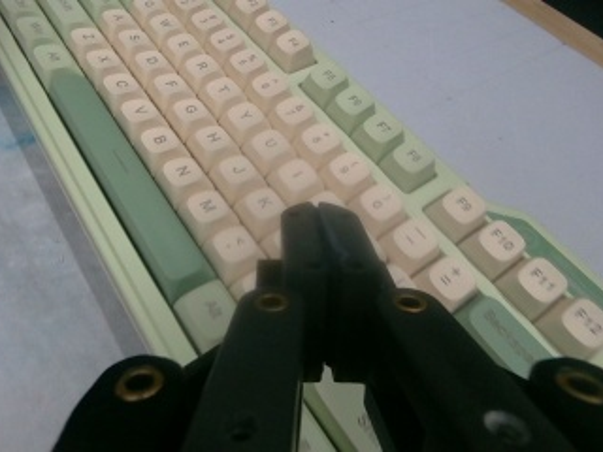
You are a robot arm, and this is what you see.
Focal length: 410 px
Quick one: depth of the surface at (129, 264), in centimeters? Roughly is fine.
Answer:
14 cm.
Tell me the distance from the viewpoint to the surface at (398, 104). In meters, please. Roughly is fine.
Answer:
Roughly 0.25 m from the viewpoint.
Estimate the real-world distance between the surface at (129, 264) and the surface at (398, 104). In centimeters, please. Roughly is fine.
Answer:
About 19 cm.
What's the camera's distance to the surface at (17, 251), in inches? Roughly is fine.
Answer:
It's about 6 in away.
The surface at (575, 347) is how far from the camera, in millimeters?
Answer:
It's about 141 mm away.
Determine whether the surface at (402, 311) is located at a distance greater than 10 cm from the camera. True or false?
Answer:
false
